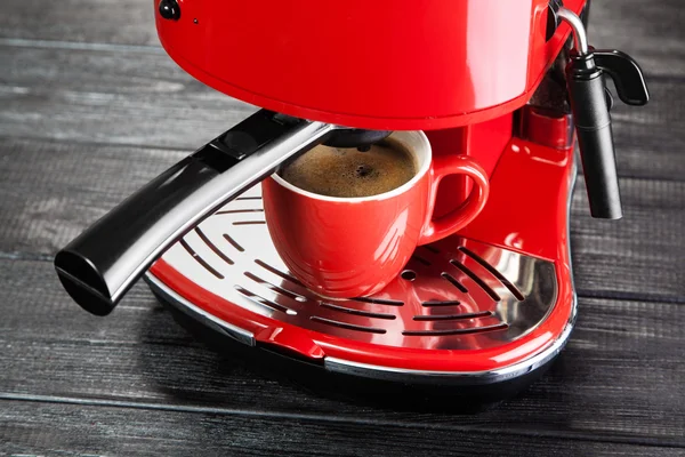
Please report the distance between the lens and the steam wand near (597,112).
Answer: 769 millimetres
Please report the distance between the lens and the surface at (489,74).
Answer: 707 millimetres
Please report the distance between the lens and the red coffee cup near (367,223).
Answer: 796 millimetres
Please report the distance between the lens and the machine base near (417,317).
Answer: 831 millimetres
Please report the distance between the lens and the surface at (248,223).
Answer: 891 millimetres
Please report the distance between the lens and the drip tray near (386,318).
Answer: 832 millimetres
